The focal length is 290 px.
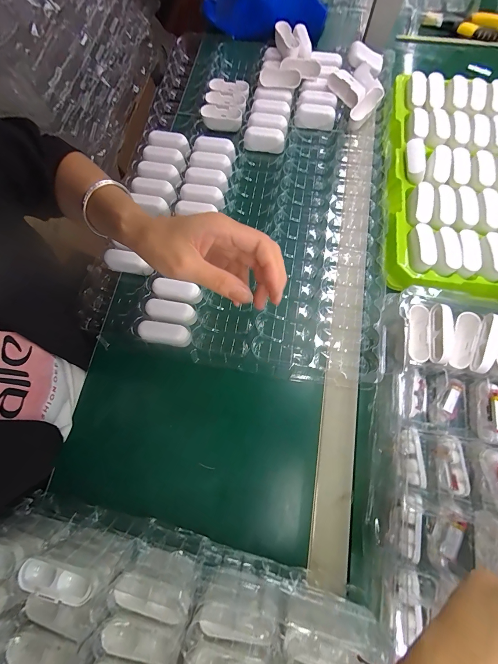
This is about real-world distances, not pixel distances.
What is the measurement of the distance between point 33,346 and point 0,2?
704 millimetres

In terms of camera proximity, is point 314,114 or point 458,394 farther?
point 314,114

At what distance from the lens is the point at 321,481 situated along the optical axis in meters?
0.33

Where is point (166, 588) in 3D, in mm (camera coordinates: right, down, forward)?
(-70, 219, 245)

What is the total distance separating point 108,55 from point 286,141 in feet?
2.40

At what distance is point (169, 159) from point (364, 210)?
0.31 meters

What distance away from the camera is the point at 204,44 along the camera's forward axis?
1.706 feet

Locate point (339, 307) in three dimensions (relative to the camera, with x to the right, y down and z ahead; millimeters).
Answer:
(122, -33, 386)

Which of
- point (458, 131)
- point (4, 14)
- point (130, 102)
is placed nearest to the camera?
point (458, 131)

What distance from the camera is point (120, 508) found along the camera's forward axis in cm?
30.9

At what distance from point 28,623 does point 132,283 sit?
36.3 cm

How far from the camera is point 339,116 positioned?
468 millimetres

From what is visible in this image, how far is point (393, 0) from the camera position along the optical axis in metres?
0.59

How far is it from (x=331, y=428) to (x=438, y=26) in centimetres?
79.2

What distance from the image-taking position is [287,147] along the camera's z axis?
0.45 m

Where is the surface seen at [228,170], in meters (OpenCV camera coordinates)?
(-0.031, -0.245, 0.437)

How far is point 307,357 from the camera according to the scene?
364mm

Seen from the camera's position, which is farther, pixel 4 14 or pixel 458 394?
pixel 4 14

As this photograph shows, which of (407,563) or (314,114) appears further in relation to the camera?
(314,114)

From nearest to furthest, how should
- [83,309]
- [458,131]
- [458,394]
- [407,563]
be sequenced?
[407,563]
[458,394]
[83,309]
[458,131]

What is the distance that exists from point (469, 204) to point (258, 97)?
36.5 centimetres

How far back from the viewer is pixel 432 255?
1.215 feet

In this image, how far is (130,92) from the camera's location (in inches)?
34.76
